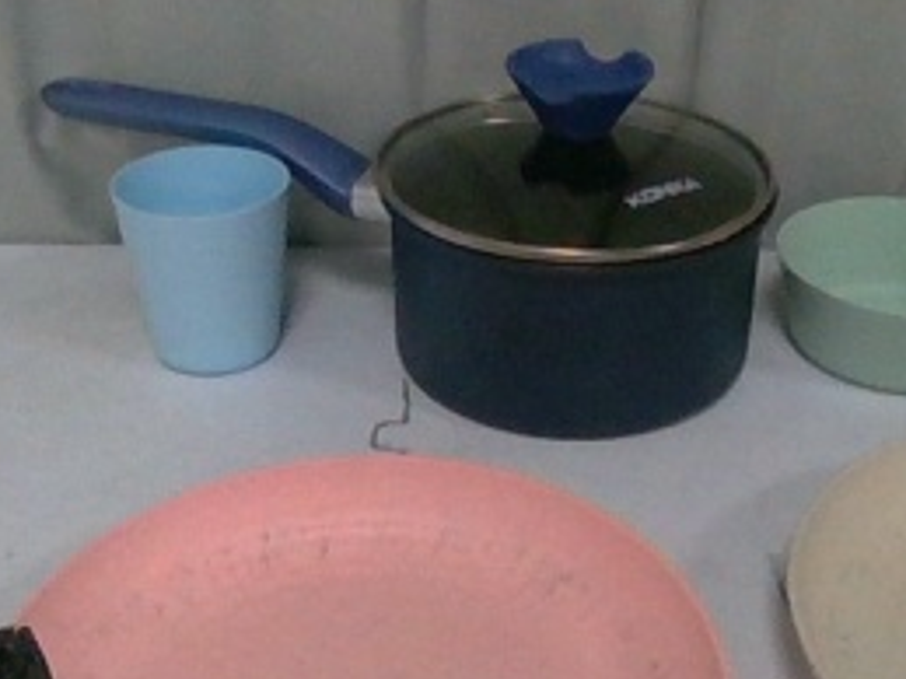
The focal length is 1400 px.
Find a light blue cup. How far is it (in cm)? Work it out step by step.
Location: (201, 208)
Endpoints: (201, 145), (201, 372)
Apparent size = 372 - 145 = 227 px
Physical size: about 10.3 cm
Distance from the camera = focal length * physical size / apparent size = 1400 * 10.3 / 227 = 63.5 cm
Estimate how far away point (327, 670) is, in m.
0.460
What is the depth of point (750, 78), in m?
0.656
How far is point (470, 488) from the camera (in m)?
0.513
